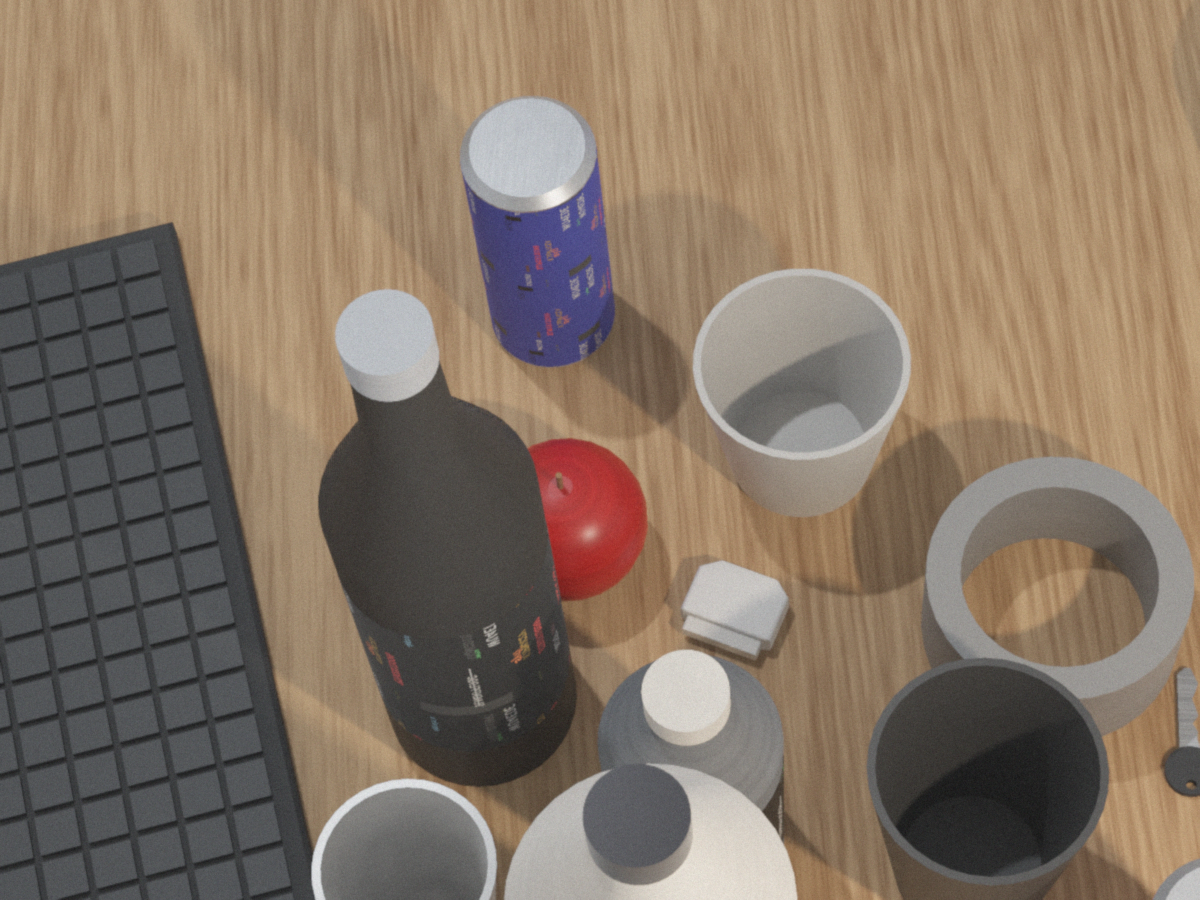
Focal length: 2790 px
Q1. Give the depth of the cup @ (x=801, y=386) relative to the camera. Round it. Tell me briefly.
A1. Maybe 1.17 m.

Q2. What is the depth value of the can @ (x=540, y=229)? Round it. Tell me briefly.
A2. Roughly 1.08 m.

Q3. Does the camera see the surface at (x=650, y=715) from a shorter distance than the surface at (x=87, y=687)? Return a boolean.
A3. True

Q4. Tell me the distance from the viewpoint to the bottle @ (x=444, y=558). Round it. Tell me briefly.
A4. Maybe 0.93 m.

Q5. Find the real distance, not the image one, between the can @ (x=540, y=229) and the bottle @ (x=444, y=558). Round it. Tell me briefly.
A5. It's about 0.20 m.

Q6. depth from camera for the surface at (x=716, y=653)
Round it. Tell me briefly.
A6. Roughly 1.12 m.

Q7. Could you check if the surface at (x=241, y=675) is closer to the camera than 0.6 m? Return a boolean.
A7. False

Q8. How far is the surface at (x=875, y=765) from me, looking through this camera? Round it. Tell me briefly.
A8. Estimated at 0.98 m.

